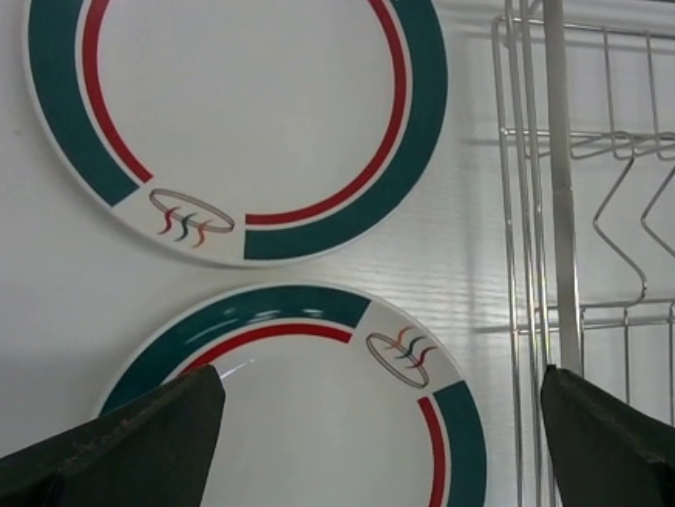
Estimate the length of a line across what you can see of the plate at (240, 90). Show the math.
Actual span ≈ 19.7 cm
Edge pixels: (34, 100), (445, 100)
Span in pixels = 445 - 34 = 411 px
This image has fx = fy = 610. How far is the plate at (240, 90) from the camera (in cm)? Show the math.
Distance = focal length · actual span / span in pixels = 610 · 19.7 / 411 = 29.2 cm
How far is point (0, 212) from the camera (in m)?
0.276
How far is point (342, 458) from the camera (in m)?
0.317
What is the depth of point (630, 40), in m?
0.376
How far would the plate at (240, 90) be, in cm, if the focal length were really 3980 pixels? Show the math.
Distance = focal length · actual span / span in pixels = 3980 · 19.7 / 411 = 190.8 cm
